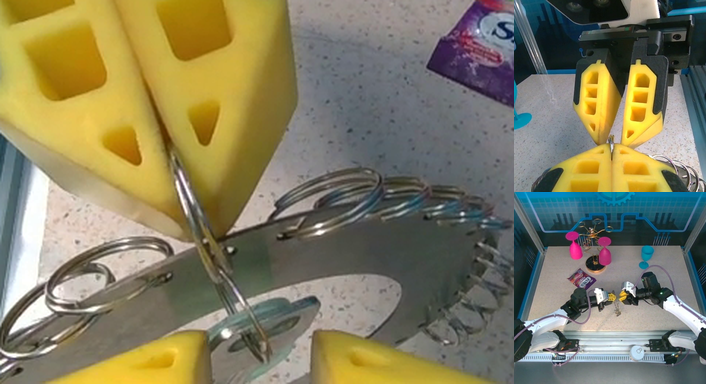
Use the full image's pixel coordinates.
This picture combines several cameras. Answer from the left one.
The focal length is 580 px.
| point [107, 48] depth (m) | 0.083 |
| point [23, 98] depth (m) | 0.082 |
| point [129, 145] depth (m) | 0.084 |
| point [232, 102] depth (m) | 0.083 |
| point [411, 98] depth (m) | 0.379 |
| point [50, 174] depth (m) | 0.092 |
